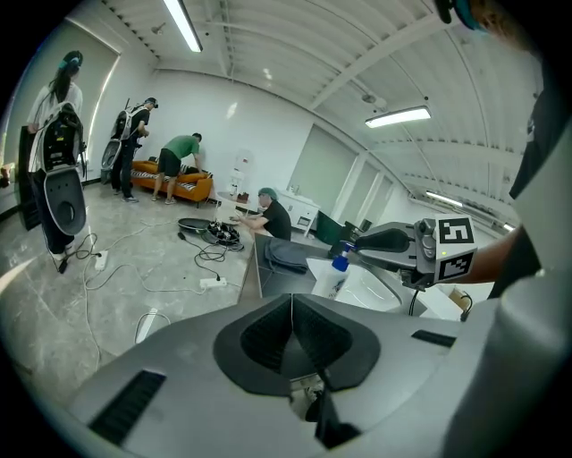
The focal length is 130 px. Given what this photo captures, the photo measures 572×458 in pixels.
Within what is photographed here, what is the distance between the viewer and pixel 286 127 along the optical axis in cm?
253.6

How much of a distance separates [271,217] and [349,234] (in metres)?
0.960

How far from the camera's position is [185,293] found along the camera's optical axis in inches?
33.08

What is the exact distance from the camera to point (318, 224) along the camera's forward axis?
340.3cm

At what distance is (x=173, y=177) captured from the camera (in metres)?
1.824

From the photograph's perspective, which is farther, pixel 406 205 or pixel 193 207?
pixel 406 205

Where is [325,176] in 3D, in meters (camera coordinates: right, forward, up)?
(0.968, 3.295, 1.330)

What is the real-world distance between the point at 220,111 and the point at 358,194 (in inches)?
161.66

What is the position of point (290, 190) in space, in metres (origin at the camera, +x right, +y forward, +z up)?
(0.042, 3.123, 0.879)

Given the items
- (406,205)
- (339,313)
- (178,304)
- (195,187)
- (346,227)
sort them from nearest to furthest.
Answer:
1. (339,313)
2. (346,227)
3. (178,304)
4. (195,187)
5. (406,205)

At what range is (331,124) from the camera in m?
2.705

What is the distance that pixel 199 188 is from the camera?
214.0 cm

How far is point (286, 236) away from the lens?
157.4 centimetres

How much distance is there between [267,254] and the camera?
0.406 m

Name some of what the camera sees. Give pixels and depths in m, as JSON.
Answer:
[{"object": "bottle", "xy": [336, 277], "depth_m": 0.221}]

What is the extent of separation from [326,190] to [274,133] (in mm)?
1889

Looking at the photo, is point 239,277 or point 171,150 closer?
point 239,277

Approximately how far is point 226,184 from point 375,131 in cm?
355.9
